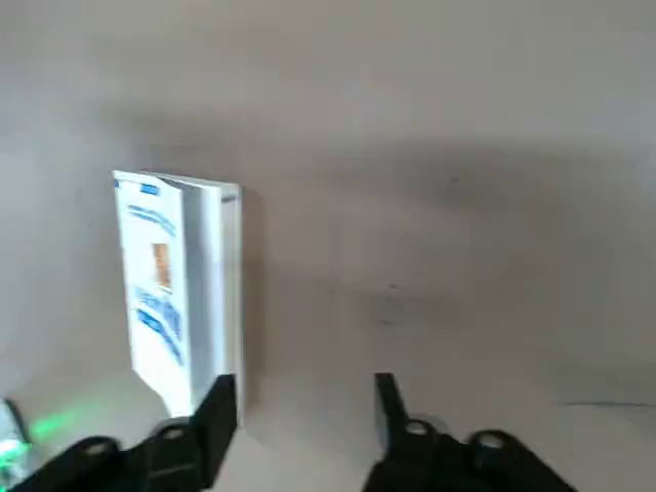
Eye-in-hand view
Input: On which side, left or right, of the fingers is the book located at (173, 287)?
Output: left
